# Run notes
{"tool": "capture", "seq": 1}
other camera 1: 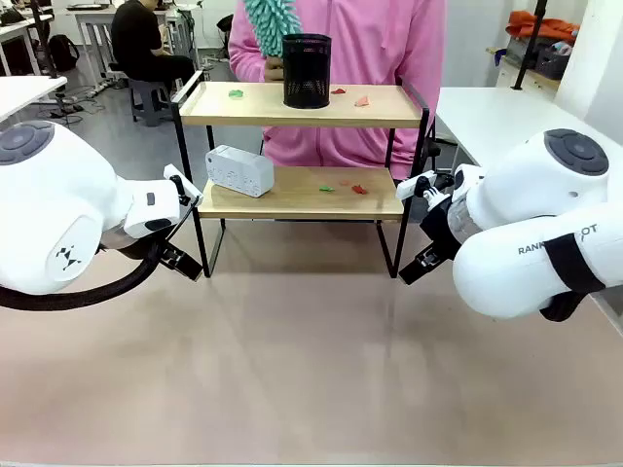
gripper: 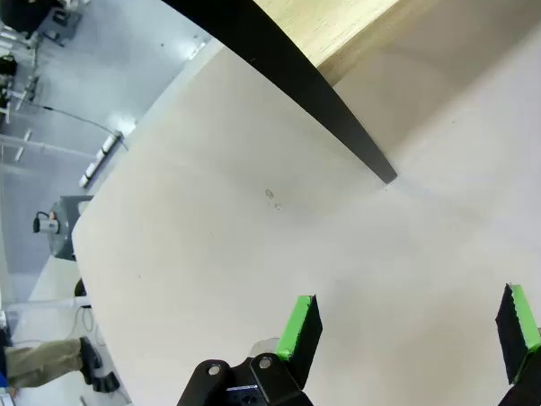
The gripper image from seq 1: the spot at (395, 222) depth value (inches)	8.5
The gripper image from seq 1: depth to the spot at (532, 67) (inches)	7.5
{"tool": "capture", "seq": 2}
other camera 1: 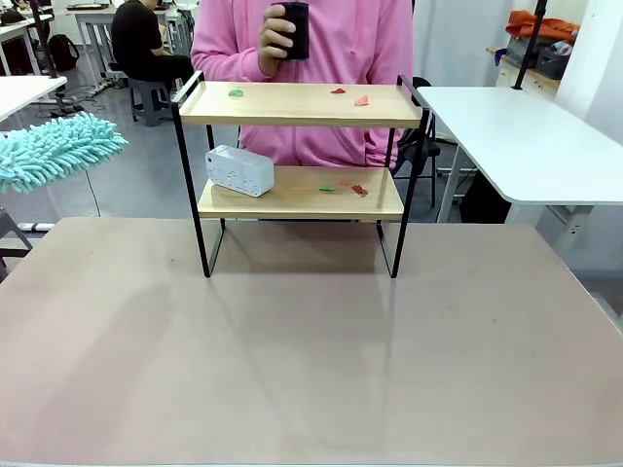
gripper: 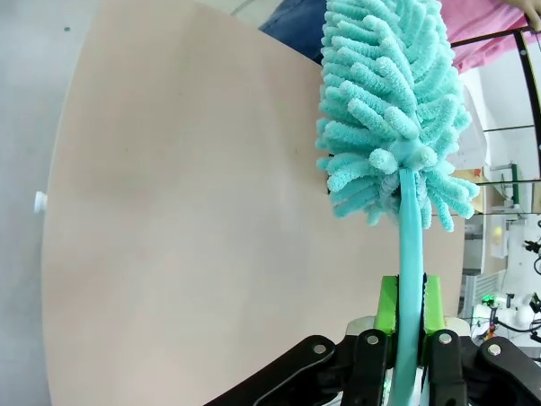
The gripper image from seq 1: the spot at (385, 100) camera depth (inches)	9.1
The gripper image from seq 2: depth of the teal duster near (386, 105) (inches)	5.5
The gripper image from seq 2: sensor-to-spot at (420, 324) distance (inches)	4.3
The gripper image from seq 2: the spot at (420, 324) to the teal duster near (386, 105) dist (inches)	3.8
